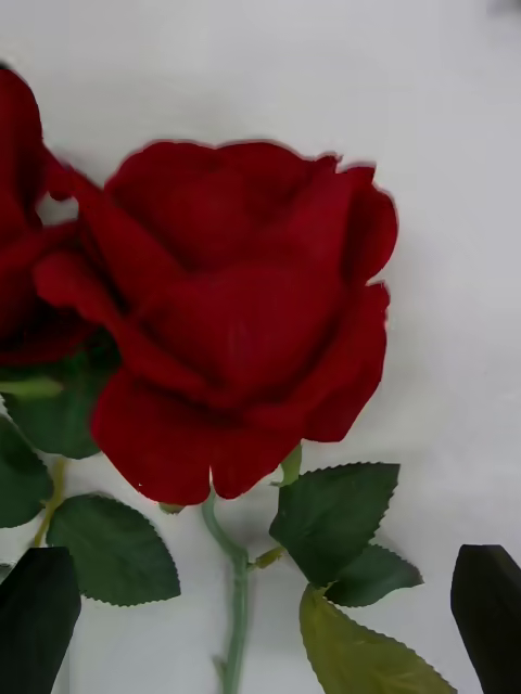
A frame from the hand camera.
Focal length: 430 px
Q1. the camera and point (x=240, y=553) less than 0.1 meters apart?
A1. no

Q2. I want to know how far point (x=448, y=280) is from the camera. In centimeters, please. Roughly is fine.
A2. That's 15 centimeters.

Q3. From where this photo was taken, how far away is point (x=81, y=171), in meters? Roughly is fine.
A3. Roughly 0.13 meters from the viewpoint.

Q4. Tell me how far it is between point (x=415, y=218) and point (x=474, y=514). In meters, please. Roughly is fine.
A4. That's roughly 0.12 meters.

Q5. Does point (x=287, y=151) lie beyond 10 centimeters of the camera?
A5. yes

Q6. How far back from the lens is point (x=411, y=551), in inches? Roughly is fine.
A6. The camera is 7 inches from point (x=411, y=551).

